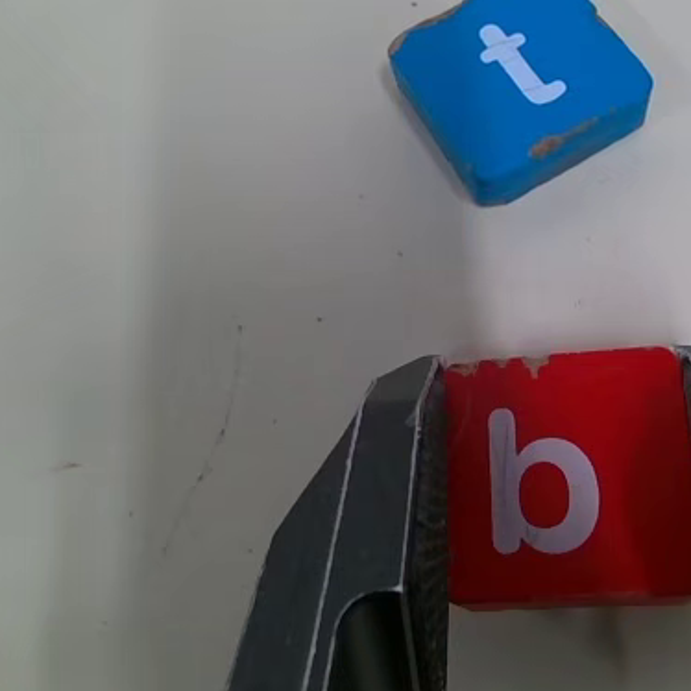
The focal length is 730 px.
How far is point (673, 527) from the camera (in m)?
0.086
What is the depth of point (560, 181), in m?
0.123
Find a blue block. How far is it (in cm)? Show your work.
Pixel: (521, 82)
Edges: (432, 133), (608, 27)
Apparent span = √((608 - 432)² + (133 - 27)²) = 205 px
Real span ≈ 3.4 cm
Distance from the camera = focal length × real span / apparent span = 730 × 3.4 / 205 = 12.1 cm
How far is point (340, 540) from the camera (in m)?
0.066
